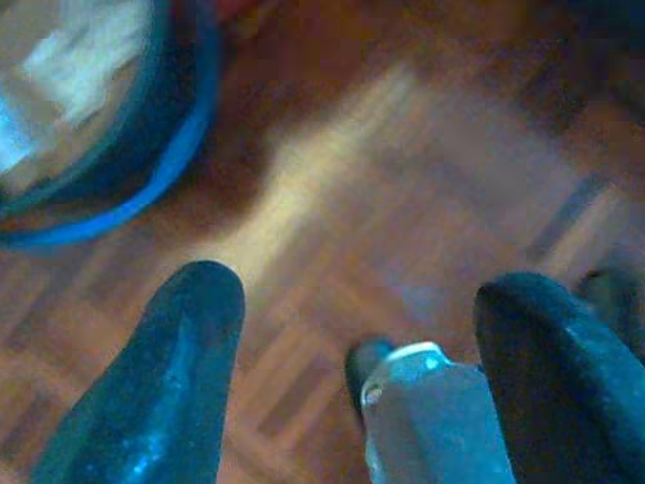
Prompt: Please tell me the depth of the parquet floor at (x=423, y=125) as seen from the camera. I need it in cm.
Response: Somewhere near 62.9 cm.

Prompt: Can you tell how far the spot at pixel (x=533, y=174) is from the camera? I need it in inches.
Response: Somewhere near 24.7 in.

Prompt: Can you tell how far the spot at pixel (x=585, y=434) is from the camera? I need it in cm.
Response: It's roughly 6.2 cm from the lens.

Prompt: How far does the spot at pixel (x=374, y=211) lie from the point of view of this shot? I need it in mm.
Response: About 628 mm from the camera.

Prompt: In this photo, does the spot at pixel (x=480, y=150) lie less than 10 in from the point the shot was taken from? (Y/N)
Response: N.

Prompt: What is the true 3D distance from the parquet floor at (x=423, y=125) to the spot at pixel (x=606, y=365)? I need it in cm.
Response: I'd say 59.1 cm.

